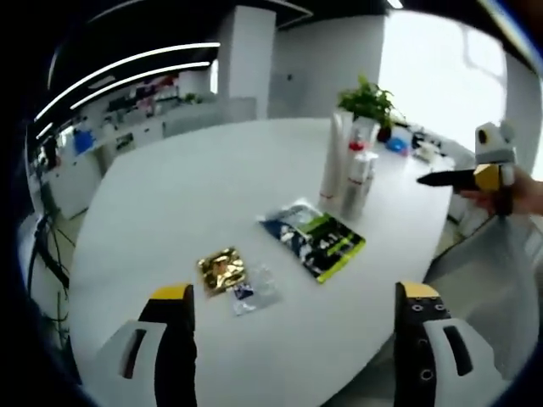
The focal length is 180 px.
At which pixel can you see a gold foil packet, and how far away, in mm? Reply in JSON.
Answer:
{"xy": [221, 270], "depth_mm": 227}

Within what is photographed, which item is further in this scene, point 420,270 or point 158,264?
point 420,270

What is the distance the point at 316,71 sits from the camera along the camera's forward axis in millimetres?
2211

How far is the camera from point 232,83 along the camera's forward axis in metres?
2.019

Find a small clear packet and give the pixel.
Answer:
(252, 293)

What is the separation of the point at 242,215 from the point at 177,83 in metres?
5.512

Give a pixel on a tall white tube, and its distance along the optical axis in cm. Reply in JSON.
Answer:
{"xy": [337, 164], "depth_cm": 29.2}

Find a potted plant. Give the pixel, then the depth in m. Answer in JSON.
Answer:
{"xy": [369, 97], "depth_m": 0.806}

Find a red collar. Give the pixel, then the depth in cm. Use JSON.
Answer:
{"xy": [361, 144], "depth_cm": 31.0}

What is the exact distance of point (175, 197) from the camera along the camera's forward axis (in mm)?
355

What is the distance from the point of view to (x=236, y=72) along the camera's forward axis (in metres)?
1.930

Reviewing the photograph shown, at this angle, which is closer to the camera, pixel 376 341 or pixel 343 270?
pixel 376 341

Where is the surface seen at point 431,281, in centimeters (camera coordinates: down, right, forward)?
(12.2, 24.1, 21.5)

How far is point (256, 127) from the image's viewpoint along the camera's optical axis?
0.924m

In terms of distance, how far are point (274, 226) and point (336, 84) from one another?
2.707m

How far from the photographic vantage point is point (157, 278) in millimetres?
195

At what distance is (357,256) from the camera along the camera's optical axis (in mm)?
263

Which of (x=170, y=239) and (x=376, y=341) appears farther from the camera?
(x=170, y=239)

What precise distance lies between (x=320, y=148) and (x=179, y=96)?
5.268m

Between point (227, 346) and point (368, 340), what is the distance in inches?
6.37

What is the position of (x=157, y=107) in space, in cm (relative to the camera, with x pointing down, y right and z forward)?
(-232.5, -301.9, 280.3)

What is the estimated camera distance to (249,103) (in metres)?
1.712

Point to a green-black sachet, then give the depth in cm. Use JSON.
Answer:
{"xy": [315, 240], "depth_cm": 28.1}
